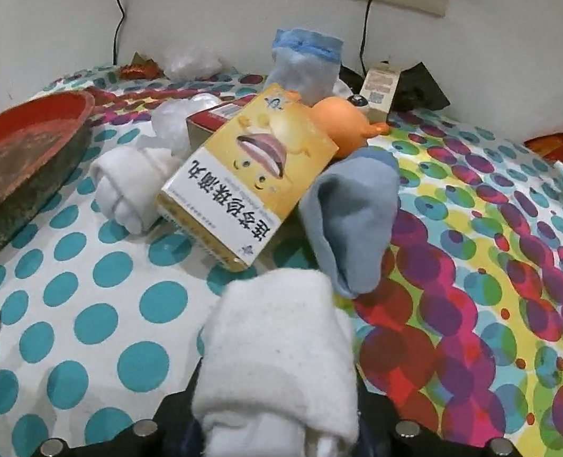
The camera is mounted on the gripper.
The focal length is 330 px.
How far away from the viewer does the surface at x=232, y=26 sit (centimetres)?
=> 35.2 cm.
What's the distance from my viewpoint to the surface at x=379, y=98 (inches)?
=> 10.3 in.
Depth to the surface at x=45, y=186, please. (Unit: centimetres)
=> 19.9 cm.
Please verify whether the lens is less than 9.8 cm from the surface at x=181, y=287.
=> No.
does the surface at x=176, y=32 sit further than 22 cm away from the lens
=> Yes.
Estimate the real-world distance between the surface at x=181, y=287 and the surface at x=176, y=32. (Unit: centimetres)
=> 39.1 cm.
